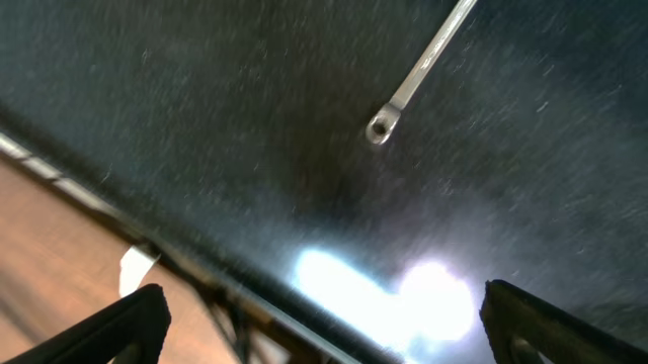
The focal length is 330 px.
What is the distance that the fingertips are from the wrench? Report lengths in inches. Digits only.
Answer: 7
